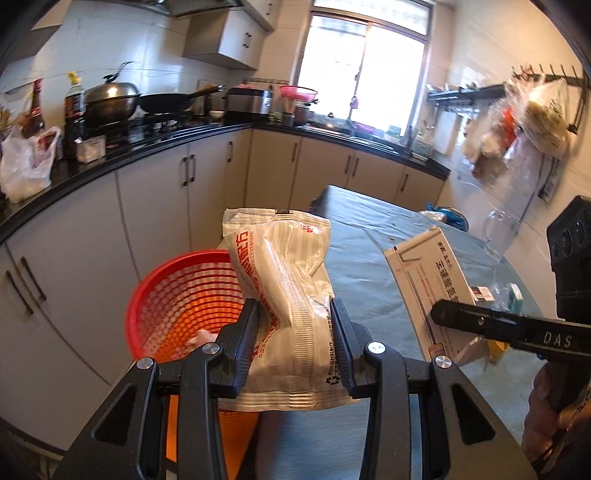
Prompt: Depth order question: does the spot at (445, 213) come after the spot at (217, 170) going away from the camera?
a) Yes b) No
Response: b

Prompt: Which is nearer to the camera, would you say: the spot at (389, 175) or the spot at (311, 252)?
a) the spot at (389, 175) b) the spot at (311, 252)
Response: b

Prompt: The spot at (256, 393) closer than 12cm to the lens?
a) Yes b) No
Response: a

Prompt: Can you estimate how far the spot at (356, 289) is from the spot at (217, 170)?
a) 62.9cm b) 107.3cm
Response: b

Prompt: I want to know how far the spot at (445, 213) is from the spot at (256, 393).
a) 35.1cm b) 118.4cm c) 64.5cm d) 19.1cm
Response: b

Prompt: Estimate the distance from the camera to the spot at (140, 266).
a) 116.6cm b) 70.2cm
Response: b

Prompt: Distance of the spot at (389, 175) relative to the spot at (311, 252)?
a) 336.9cm b) 101.0cm c) 225.5cm d) 150.9cm
Response: d

Prompt: What depth does the camera see the spot at (356, 289) at?
a) 16.7cm b) 53.6cm c) 9.3cm d) 29.9cm
Response: d

